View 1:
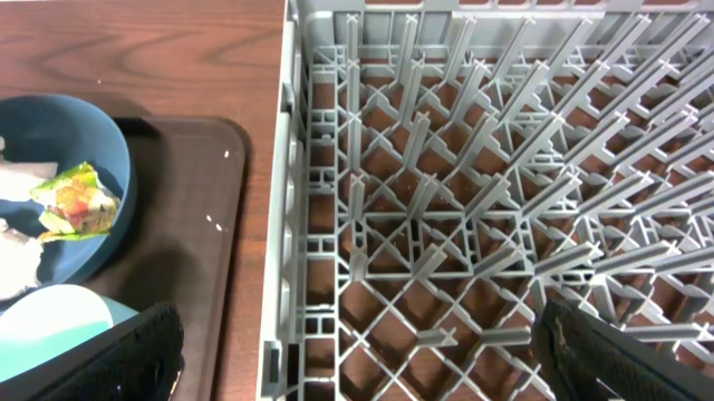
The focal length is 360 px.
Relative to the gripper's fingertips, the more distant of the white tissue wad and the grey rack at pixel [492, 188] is the white tissue wad.
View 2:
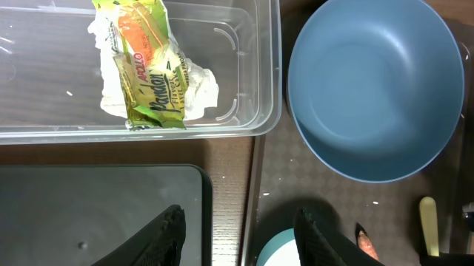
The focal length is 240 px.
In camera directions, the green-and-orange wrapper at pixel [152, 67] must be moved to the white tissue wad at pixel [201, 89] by 3.8 centimeters right, 1.4 centimeters down and 2.6 centimeters forward.
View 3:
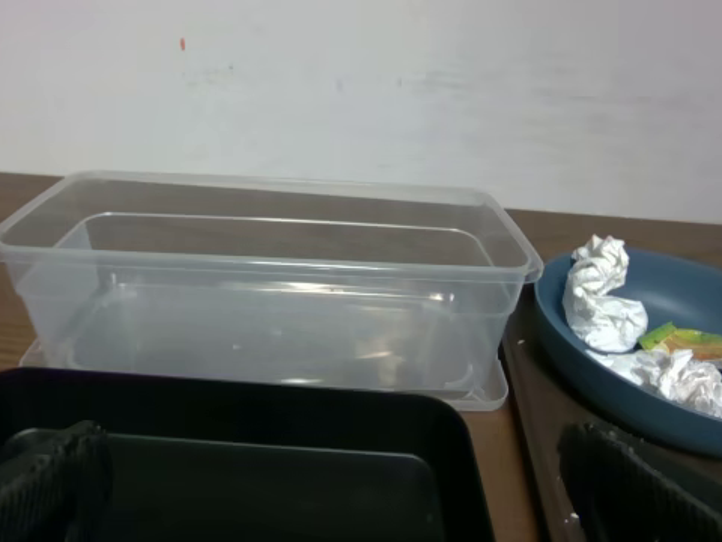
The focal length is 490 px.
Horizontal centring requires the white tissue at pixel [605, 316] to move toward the left.
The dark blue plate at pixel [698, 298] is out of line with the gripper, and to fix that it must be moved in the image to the left.
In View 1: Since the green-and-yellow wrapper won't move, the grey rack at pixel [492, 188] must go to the left in the image to meet it.
